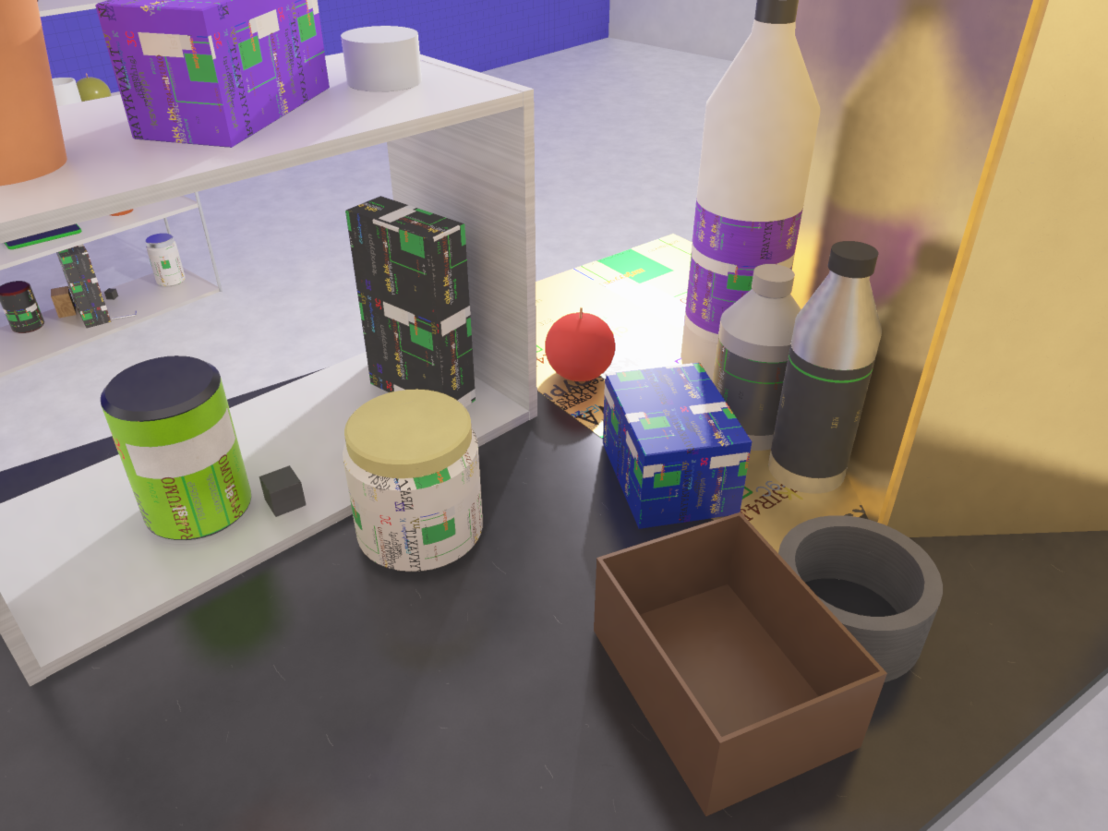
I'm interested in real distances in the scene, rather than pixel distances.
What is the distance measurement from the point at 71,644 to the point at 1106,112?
655 mm

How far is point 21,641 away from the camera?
0.496 m

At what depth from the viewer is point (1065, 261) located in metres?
0.494

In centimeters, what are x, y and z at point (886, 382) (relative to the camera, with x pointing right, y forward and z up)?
(23.0, 59.5, 2.3)

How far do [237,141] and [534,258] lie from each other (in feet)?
0.769

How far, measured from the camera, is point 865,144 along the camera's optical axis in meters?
0.619

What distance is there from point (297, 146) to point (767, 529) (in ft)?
1.323

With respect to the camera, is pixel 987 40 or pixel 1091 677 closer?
pixel 987 40

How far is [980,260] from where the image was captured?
0.491 m

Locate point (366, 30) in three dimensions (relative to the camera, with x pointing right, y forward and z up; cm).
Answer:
(-12.8, 58.8, 26.3)

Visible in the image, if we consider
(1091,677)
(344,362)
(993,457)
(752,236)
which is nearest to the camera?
(1091,677)

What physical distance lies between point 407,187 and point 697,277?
25.8 cm

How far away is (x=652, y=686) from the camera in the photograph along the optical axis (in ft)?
1.560

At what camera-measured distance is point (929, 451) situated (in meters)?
0.571

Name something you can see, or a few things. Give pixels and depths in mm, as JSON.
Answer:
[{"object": "bin", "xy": [732, 659], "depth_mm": 526}, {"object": "cap", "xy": [381, 58], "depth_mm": 563}]

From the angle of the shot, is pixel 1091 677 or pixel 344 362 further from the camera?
pixel 344 362

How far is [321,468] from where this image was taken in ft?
2.181

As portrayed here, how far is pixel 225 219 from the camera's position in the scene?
2717 mm
